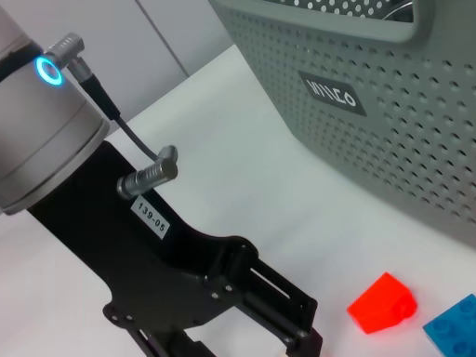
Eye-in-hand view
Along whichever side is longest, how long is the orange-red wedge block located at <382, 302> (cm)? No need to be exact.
About 3 cm.
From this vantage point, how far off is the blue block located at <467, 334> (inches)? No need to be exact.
About 11 in.
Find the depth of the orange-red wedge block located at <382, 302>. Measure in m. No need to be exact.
About 0.30 m.
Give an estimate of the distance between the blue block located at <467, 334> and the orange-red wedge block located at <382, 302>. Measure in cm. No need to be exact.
About 4 cm.
